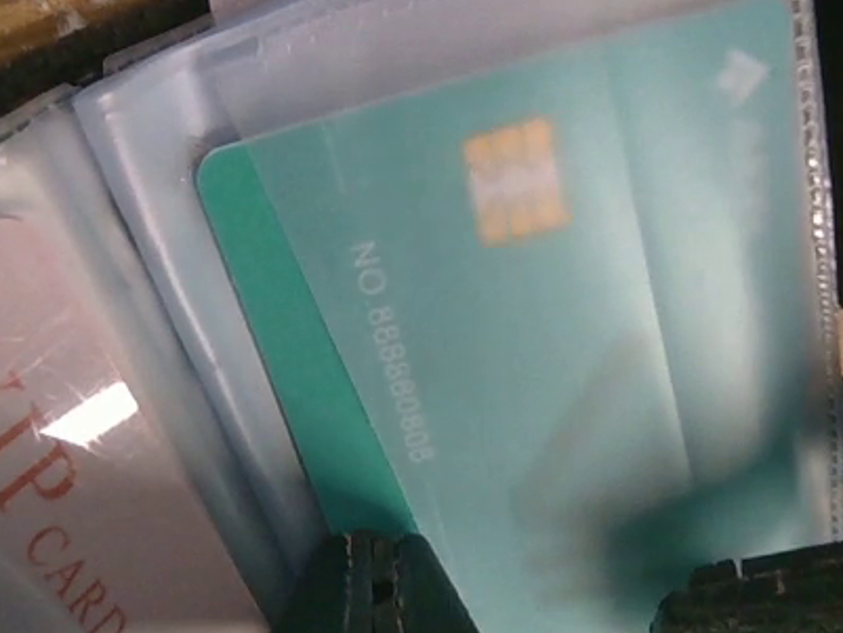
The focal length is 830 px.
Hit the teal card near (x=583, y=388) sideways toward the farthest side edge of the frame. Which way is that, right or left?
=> left
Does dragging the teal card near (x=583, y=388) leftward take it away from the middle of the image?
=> no
